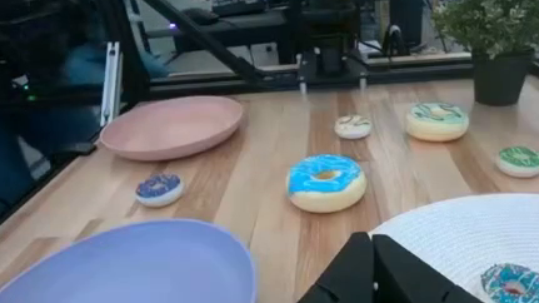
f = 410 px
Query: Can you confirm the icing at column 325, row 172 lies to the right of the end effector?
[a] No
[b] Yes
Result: [a] No
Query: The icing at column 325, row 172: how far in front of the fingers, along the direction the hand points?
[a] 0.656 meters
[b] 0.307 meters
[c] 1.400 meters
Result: [b] 0.307 meters
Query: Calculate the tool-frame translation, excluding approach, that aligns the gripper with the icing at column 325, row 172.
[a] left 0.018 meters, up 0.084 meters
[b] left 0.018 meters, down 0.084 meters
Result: [b] left 0.018 meters, down 0.084 meters
